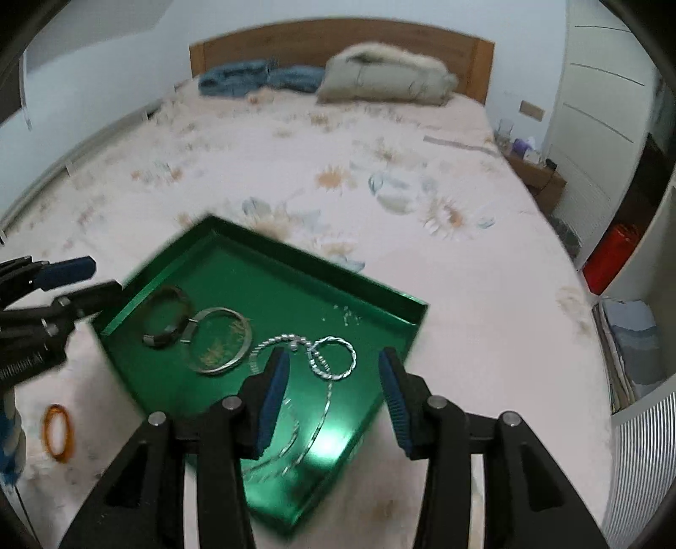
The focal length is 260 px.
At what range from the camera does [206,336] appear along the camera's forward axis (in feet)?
0.745

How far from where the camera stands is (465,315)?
9.63 inches

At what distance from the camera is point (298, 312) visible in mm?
249

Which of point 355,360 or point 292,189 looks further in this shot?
point 292,189

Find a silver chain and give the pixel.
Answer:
(314, 434)

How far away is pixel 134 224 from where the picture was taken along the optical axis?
1.158ft

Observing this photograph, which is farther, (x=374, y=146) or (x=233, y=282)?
(x=374, y=146)

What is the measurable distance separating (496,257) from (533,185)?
1.064 meters

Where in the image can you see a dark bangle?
(165, 317)

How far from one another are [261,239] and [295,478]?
241 millimetres

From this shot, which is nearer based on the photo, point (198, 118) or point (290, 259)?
point (290, 259)

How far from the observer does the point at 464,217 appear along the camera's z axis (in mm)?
368

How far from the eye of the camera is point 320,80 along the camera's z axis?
0.903m

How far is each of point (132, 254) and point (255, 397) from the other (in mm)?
362

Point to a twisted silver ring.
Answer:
[333, 358]

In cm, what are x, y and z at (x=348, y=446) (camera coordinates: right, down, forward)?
(1.0, 12.0, 16.7)

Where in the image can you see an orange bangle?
(58, 430)

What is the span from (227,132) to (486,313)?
813 millimetres

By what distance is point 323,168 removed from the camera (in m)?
0.453

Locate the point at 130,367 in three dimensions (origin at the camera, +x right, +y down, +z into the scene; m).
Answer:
(-0.211, 0.086, 0.196)

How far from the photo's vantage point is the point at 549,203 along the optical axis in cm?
94.3

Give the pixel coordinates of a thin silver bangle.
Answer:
(219, 339)
